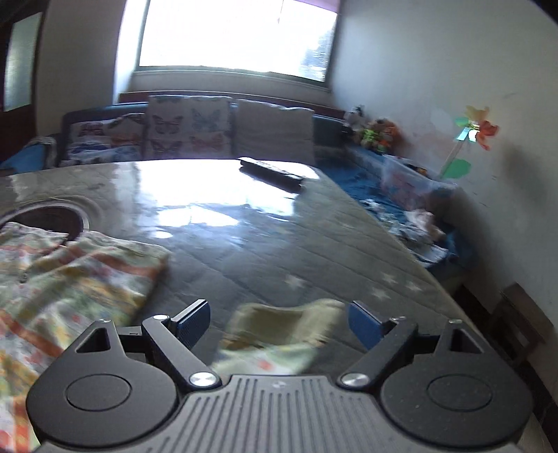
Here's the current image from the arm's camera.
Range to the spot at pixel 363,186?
5.2 feet
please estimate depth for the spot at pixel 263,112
5.5 feet
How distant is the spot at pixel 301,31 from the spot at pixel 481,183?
7.8 feet
